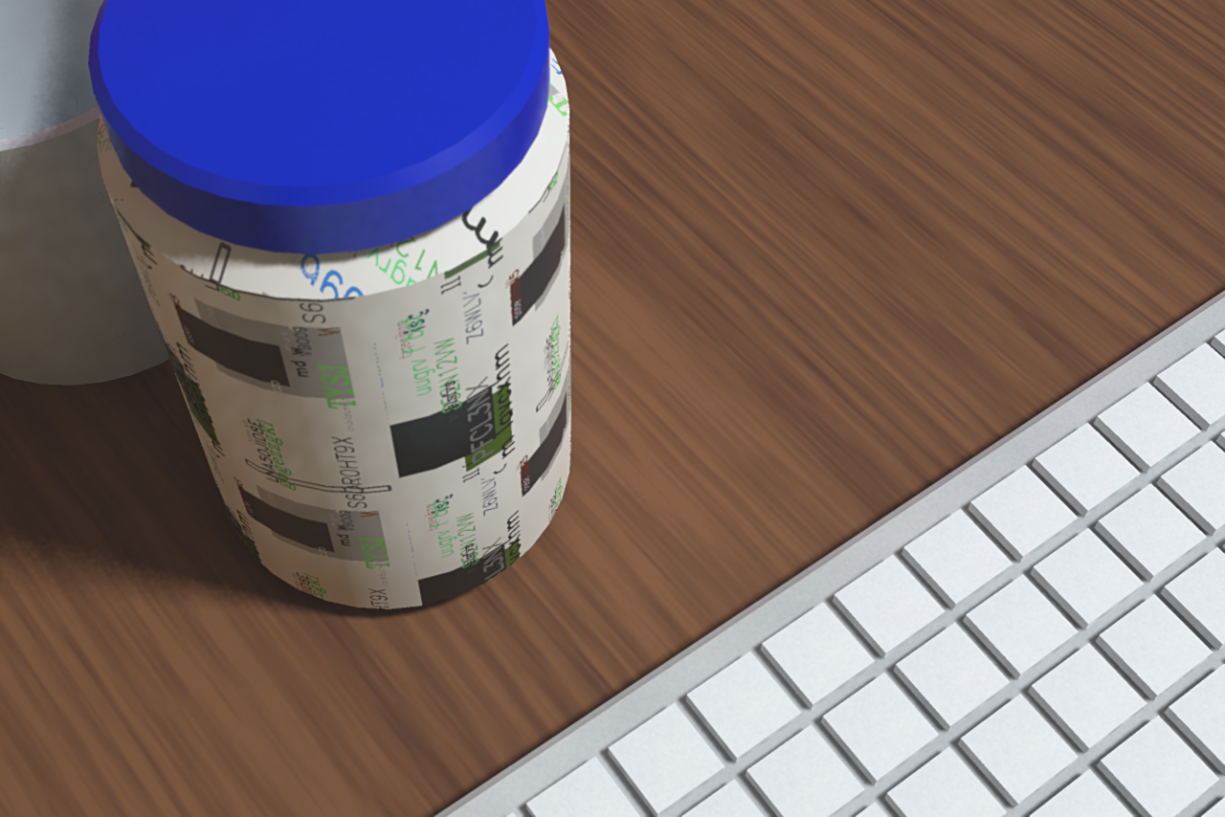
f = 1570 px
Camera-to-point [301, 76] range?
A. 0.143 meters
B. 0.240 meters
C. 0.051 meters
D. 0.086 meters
B

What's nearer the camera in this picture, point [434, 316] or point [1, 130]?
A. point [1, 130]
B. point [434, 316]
B

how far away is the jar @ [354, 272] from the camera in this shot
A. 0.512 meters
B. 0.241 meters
B

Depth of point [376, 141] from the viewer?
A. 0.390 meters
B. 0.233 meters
B

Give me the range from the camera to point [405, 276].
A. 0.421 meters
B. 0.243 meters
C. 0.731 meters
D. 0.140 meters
B

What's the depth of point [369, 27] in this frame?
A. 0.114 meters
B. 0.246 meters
B

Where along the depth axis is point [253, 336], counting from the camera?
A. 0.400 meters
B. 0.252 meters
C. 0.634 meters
B

